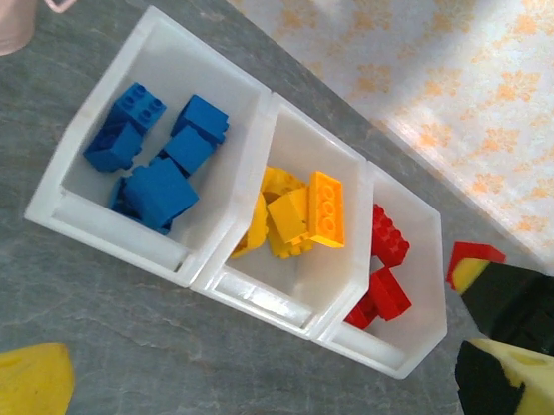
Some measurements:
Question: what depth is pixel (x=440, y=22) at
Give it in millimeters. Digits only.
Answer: 498

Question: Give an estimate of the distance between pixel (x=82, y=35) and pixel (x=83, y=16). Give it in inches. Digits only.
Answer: 0.9

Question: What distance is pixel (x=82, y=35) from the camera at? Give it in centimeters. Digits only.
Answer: 34.7

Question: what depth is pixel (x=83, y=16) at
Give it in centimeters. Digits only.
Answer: 35.5

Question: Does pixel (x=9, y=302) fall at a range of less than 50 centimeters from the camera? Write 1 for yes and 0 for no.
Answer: 1

